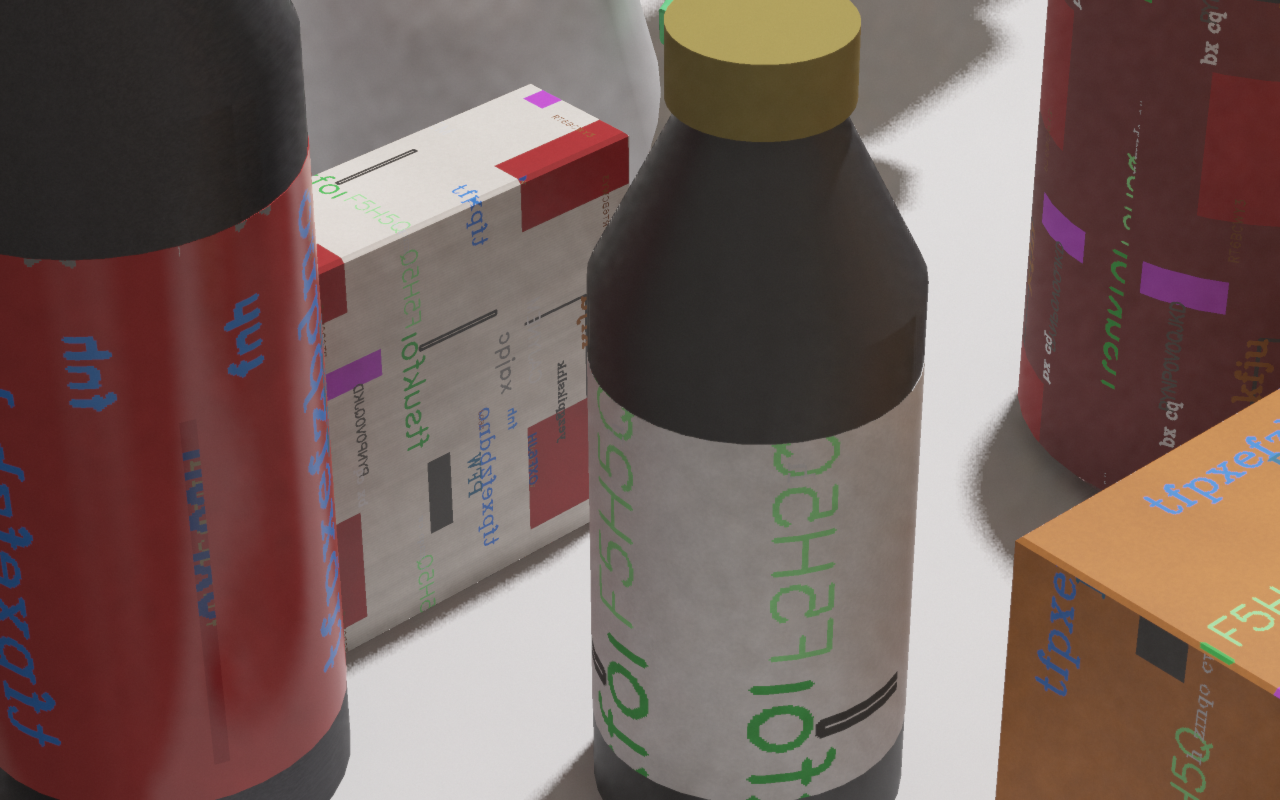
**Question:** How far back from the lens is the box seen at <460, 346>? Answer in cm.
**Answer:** 56.6 cm.

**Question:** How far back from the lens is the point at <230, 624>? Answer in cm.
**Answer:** 50.6 cm.

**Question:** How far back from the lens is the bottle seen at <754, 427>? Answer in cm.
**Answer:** 48.0 cm.

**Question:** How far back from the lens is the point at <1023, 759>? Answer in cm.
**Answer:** 50.8 cm.

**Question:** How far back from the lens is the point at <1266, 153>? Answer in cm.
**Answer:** 55.8 cm.

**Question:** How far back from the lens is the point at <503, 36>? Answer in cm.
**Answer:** 60.4 cm.

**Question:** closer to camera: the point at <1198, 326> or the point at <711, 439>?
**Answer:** The point at <711, 439>.

